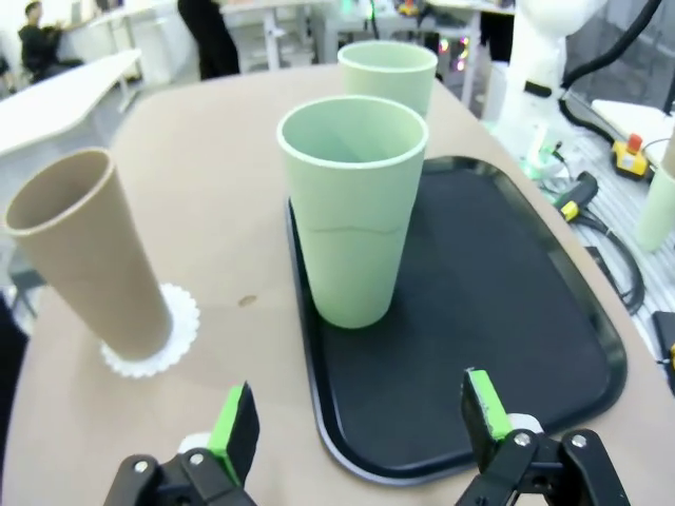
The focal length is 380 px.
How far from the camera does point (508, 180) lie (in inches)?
16.31

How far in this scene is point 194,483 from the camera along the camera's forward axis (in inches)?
3.10

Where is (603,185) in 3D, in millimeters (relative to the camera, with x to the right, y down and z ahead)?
(579, -161, 681)

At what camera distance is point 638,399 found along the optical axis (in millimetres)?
237

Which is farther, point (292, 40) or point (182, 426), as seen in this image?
point (292, 40)

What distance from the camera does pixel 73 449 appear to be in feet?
0.75

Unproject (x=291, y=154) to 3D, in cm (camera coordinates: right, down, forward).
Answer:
(-2.3, -5.4, 19.1)

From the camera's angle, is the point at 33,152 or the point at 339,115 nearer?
the point at 339,115

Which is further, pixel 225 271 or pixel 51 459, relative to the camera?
pixel 225 271

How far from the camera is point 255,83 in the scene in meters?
0.68

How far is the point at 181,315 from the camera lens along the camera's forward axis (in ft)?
1.05

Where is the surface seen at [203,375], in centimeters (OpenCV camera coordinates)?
(-10.5, 9.2, 28.1)

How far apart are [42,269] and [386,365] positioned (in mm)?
250

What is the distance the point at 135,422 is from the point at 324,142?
0.827ft

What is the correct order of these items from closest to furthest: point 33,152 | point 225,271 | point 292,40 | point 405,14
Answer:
point 225,271 → point 33,152 → point 405,14 → point 292,40

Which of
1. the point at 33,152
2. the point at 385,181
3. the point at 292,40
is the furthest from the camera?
the point at 292,40

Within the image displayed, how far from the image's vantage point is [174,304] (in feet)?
1.08

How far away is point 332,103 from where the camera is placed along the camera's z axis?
0.773ft

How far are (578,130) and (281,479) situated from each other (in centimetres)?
103.4

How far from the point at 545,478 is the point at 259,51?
3511 millimetres

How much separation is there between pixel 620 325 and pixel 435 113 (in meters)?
0.42

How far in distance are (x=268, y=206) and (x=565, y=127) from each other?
646 mm

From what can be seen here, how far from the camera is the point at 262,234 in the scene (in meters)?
0.39
